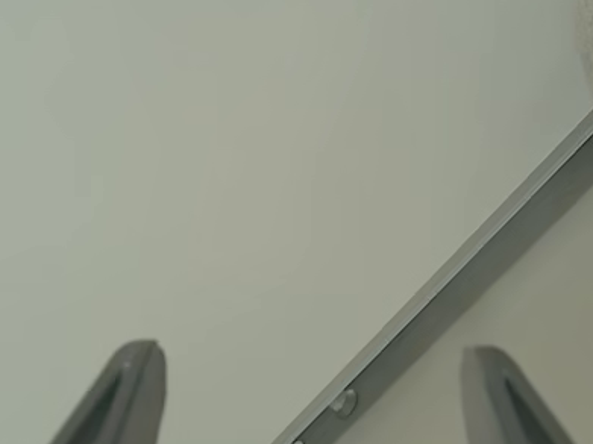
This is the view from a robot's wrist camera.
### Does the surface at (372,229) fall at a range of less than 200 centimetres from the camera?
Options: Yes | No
Yes

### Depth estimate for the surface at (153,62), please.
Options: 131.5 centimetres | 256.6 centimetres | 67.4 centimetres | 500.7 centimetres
67.4 centimetres

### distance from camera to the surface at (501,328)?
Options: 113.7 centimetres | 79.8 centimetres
79.8 centimetres

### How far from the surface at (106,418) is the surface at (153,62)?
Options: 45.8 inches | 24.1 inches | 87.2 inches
24.1 inches

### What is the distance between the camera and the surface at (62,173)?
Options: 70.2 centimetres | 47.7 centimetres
70.2 centimetres

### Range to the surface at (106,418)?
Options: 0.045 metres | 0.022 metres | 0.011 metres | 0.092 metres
0.092 metres

